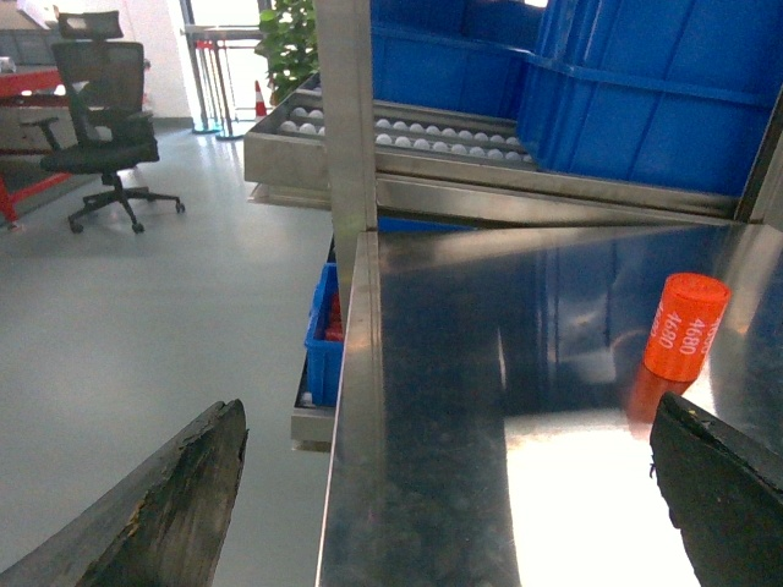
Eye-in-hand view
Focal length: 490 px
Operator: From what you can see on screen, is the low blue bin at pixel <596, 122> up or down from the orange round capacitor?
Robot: Up
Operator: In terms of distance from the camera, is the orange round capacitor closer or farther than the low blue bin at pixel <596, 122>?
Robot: Closer
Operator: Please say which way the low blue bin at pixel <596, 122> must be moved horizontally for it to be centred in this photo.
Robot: Left
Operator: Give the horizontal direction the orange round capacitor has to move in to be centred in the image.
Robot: Left
